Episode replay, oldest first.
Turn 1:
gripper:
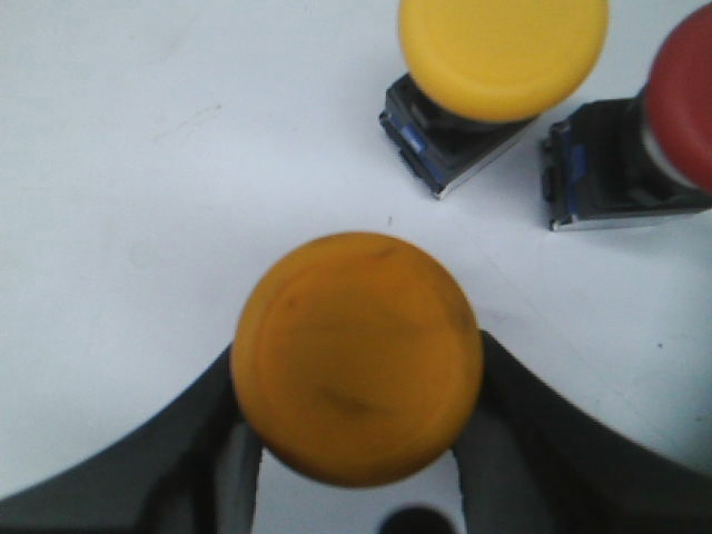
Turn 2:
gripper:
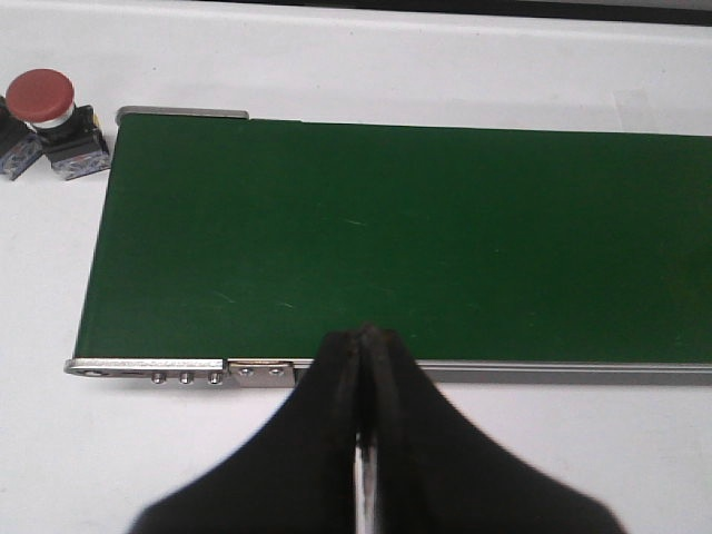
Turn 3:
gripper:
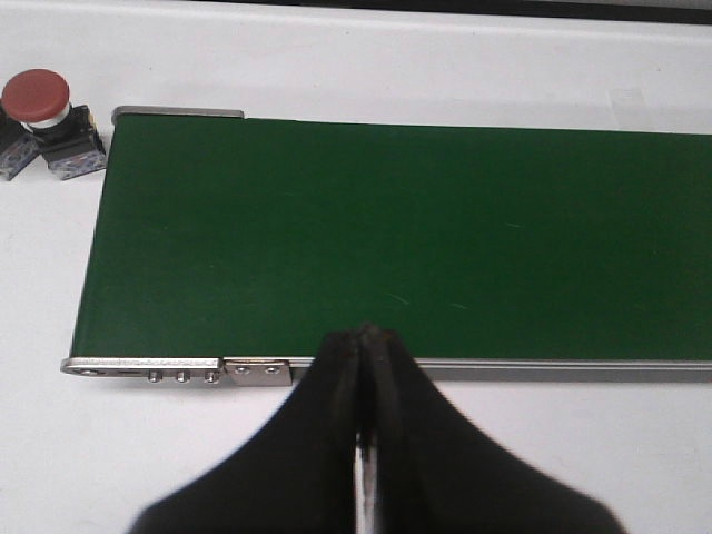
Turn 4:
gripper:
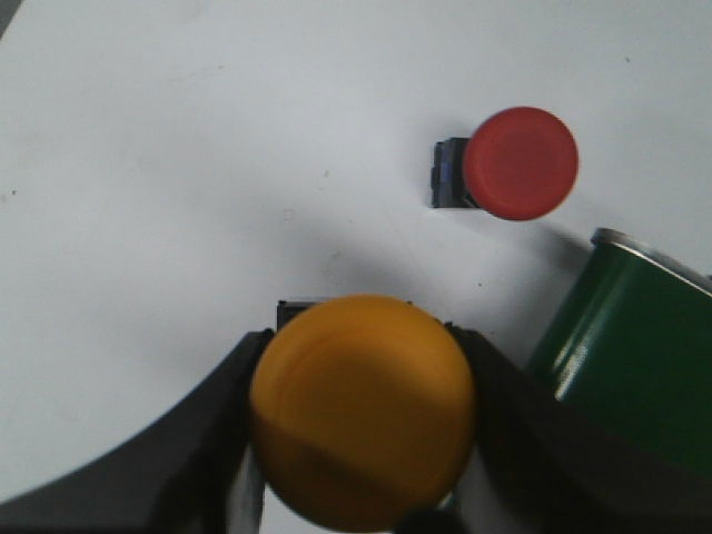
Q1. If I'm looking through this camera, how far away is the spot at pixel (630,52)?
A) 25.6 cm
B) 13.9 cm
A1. A) 25.6 cm

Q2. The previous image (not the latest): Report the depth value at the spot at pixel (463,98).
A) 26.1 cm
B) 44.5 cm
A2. B) 44.5 cm

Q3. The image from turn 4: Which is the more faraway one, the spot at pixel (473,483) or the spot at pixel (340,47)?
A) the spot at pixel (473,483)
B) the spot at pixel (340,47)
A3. B) the spot at pixel (340,47)

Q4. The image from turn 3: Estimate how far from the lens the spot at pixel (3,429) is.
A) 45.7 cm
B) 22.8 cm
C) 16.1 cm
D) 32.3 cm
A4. D) 32.3 cm

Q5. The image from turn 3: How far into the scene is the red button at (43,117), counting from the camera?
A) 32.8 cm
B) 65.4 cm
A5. A) 32.8 cm

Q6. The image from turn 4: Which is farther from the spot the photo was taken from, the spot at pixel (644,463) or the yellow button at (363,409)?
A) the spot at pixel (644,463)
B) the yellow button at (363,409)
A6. B) the yellow button at (363,409)

